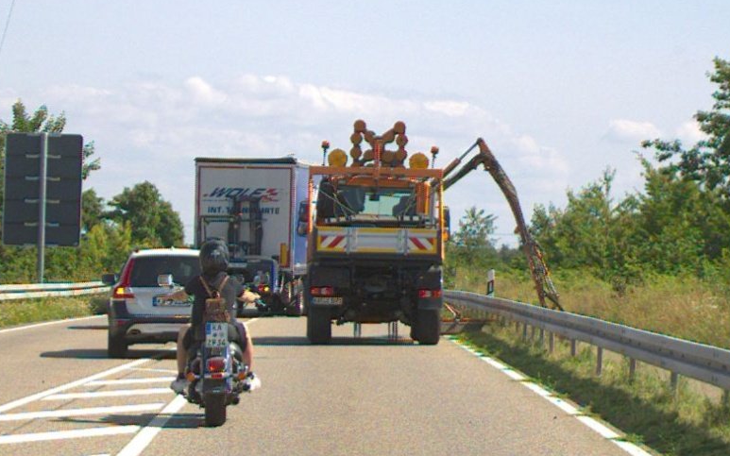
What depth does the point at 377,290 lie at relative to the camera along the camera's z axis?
2119 inches

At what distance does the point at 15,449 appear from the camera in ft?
78.3

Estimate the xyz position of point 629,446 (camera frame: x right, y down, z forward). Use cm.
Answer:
(207, 170, 2529)

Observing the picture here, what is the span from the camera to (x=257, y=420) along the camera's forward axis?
27710 millimetres

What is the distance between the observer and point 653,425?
27.9 meters

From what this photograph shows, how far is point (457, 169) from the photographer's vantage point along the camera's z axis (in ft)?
183

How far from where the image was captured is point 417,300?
178ft

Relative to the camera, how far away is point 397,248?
5336 centimetres

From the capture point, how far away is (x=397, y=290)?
53.6 metres

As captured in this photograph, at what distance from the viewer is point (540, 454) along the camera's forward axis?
24.2 meters
